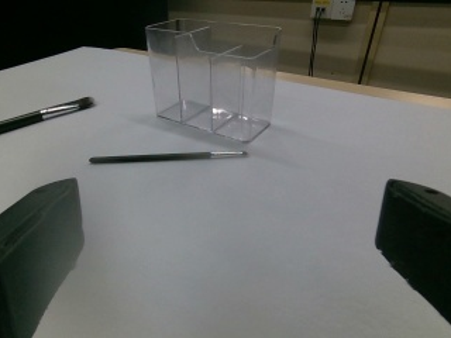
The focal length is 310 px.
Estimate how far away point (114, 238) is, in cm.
21.0
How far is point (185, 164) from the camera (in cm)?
28.2
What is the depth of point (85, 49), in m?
0.646
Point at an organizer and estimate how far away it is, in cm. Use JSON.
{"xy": [213, 58], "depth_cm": 27.8}
